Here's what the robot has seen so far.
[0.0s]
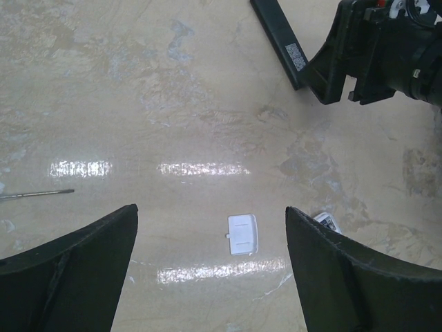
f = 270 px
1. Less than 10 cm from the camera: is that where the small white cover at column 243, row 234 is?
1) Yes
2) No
2) No
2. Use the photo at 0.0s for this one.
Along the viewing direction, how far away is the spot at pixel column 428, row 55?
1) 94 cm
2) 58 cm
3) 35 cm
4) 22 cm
4) 22 cm
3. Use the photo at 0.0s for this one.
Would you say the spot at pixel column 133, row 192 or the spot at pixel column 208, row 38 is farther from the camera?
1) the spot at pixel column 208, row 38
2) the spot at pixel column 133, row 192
1) the spot at pixel column 208, row 38
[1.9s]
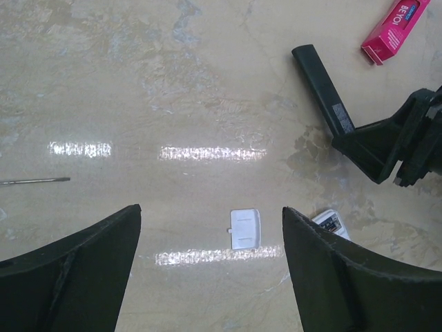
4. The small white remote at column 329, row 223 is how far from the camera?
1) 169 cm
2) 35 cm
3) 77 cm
2) 35 cm
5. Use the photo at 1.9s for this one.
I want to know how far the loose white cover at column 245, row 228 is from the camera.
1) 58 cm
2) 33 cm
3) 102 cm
2) 33 cm
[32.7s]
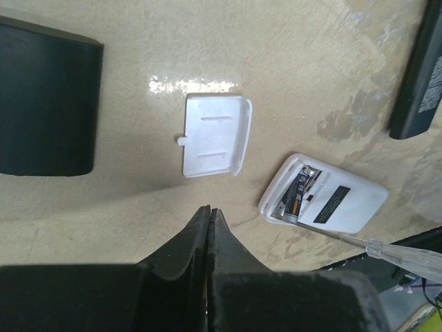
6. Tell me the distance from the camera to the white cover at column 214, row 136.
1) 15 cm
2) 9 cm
1) 15 cm
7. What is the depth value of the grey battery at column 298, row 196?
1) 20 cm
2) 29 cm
1) 20 cm
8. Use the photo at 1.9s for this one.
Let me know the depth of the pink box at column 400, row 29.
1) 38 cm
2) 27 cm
1) 38 cm
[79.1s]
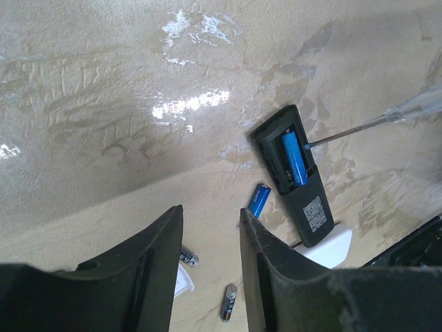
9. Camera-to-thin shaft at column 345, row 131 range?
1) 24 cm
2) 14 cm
1) 24 cm
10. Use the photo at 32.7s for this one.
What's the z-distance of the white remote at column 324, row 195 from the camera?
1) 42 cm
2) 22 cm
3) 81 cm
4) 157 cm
2) 22 cm
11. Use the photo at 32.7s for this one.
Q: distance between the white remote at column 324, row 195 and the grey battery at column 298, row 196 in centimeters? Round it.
3 cm
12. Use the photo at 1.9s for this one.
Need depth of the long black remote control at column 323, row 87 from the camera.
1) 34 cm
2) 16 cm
1) 34 cm
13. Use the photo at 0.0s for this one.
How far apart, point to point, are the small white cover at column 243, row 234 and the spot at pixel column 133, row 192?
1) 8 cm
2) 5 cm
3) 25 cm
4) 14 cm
4) 14 cm
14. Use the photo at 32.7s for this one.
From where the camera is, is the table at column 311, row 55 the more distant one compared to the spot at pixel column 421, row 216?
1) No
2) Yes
1) No
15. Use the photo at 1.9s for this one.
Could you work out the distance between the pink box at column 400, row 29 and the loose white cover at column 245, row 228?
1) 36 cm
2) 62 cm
1) 36 cm
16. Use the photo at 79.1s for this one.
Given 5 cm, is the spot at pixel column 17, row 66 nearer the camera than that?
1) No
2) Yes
1) No
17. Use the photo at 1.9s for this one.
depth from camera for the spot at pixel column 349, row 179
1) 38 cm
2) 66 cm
1) 38 cm
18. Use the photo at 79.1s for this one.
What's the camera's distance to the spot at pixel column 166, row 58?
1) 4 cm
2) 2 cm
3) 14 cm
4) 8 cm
3) 14 cm
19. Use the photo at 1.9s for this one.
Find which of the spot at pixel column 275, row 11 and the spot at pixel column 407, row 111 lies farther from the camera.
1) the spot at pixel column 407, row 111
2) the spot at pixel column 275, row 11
2) the spot at pixel column 275, row 11
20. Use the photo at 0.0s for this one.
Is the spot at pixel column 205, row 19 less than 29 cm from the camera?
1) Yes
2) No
2) No
